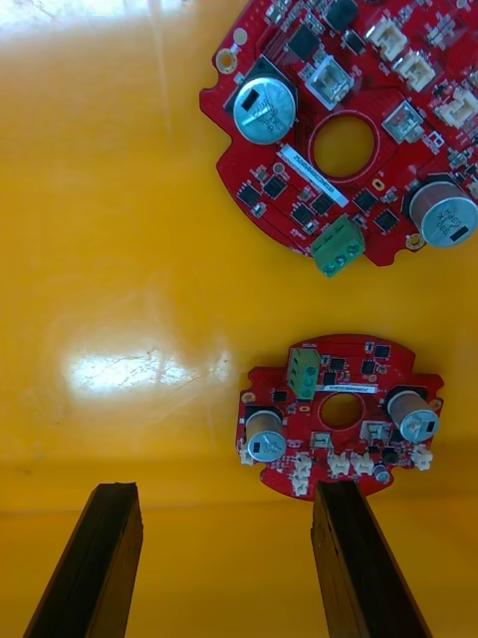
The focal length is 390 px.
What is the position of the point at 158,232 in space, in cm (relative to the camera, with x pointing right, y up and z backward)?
(-2.5, 2.7, -14.1)

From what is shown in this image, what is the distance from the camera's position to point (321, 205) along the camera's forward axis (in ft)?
0.426

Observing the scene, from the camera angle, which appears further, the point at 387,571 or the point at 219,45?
the point at 219,45

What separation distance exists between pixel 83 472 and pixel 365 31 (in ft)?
0.729

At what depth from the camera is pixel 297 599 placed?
18.6 centimetres

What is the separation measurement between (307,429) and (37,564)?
0.160 m

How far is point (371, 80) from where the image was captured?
10.7 centimetres

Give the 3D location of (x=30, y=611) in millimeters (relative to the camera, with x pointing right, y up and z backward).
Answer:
(-95, -145, -185)

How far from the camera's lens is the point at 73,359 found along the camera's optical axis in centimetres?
17.0

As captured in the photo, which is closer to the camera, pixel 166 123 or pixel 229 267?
pixel 166 123

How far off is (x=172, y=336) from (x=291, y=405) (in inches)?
2.36

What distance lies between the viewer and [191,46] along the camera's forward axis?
0.366 ft

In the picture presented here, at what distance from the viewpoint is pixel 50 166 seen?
5.09 inches

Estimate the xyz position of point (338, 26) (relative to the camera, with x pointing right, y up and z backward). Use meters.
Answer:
(0.028, 0.072, -0.099)

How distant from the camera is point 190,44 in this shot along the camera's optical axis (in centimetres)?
11.1

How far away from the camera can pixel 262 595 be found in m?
0.188

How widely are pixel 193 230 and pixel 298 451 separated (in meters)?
0.111

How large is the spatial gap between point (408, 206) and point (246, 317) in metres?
0.071

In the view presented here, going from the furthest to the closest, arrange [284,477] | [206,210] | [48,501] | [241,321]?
[48,501]
[284,477]
[241,321]
[206,210]

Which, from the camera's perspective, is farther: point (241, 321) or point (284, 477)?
point (284, 477)

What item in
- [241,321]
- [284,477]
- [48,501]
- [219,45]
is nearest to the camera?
[219,45]

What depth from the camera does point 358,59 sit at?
0.105 meters

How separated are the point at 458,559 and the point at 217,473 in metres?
0.127
